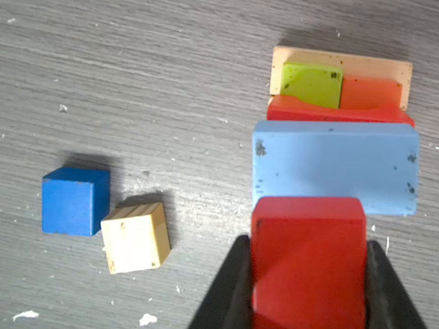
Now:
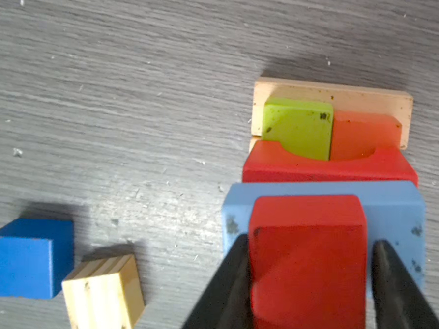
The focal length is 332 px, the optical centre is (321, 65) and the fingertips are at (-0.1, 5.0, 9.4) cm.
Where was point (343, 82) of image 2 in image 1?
[351, 52]
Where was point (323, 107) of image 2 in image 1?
[334, 68]
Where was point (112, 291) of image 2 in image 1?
[144, 230]
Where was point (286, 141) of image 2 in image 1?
[302, 95]
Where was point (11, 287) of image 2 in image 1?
[56, 225]
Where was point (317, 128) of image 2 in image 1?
[328, 85]
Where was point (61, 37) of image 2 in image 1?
[104, 6]
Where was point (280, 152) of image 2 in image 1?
[296, 102]
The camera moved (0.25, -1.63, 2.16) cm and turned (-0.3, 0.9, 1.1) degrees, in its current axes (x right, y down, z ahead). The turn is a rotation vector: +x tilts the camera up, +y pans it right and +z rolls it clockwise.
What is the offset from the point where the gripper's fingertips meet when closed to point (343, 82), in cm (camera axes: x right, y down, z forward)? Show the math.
Same point in image 1: (351, 52)
Lens distortion: small
Corrected for the turn = (351, 52) rotated by (0.3, -0.9, -1.1) degrees = (345, 50)
Shift in y = 50 − 82 = -32 px
Pixels from centre = 50 − 65 = -15 px
Depth = (focal length × move down − pixels from centre × move ahead) ÷ shift = (332 × (-1.63) − (-15) × 2.16) ÷ (-32) = (-541.16 − (-32.4)) ÷ (-32) = -508.76 ÷ (-32) = 15.9 cm
Right of the camera = (x − centre x) × depth ÷ focal length = (343 − 321) × 15.9 ÷ 332 = 1.1 cm
Down from the camera = (y − centre y) × depth ÷ focal length = (82 − 65) × 15.9 ÷ 332 = 0.8 cm
Offset = (right, down, depth) − fingertips = (1.1, 0.8, 15.9) − (-0.1, 5.0, 9.4) = (1.2, -4.2, 6.5) cm
Between the fingers? no
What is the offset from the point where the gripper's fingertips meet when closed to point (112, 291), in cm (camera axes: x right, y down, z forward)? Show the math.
Same point in image 1: (144, 230)
Lens distortion: small
Corrected for the turn = (144, 230) rotated by (0.3, -0.9, -1.1) degrees = (141, 233)
Shift in y = 233 − 291 = -58 px
Pixels from centre = 233 − 65 = 168 px
Depth = (focal length × move down − pixels from centre × move ahead) ÷ shift = (332 × (-1.63) − 168 × 2.16) ÷ (-58) = (-541.16 − 362.88) ÷ (-58) = -904.04 ÷ (-58) = 15.6 cm
Right of the camera ≈ -9.9 cm
Down from the camera ≈ 10.0 cm
Offset = (right, down, depth) − fingertips = (-9.9, 10.0, 15.6) − (-0.1, 5.0, 9.4) = (-9.8, 5.0, 6.2) cm
Between the fingers? no
